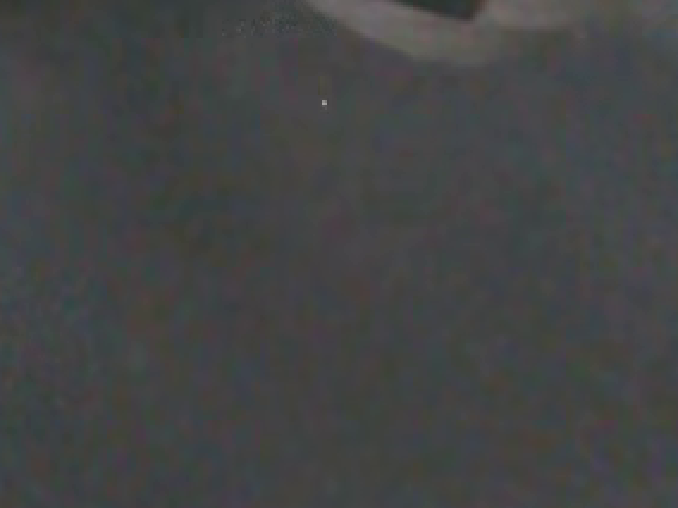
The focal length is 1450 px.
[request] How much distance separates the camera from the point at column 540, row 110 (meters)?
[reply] 0.268 meters.
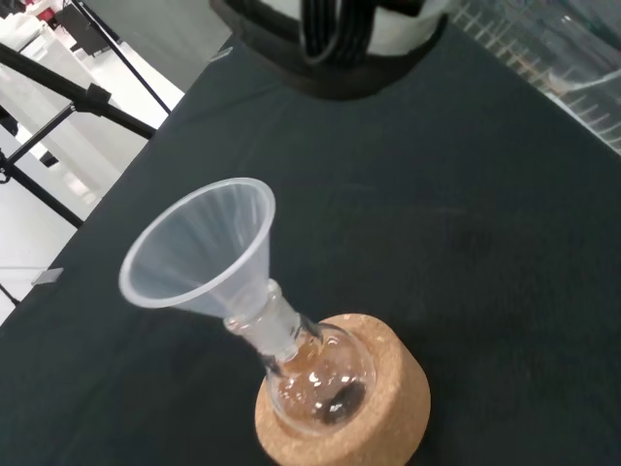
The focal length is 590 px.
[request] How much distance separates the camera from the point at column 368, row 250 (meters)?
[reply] 0.371 meters.
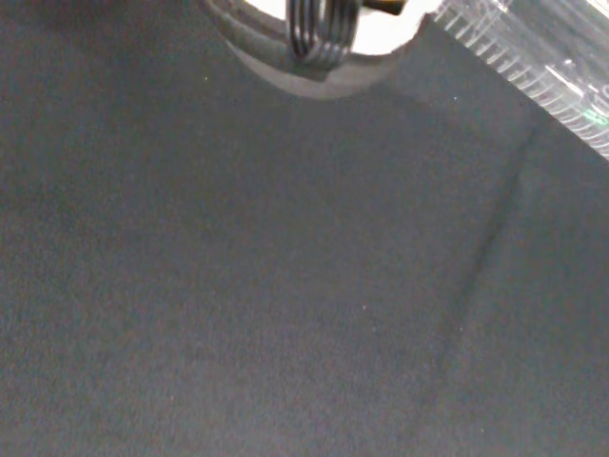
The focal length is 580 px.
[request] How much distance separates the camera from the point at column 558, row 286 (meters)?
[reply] 0.317 meters.
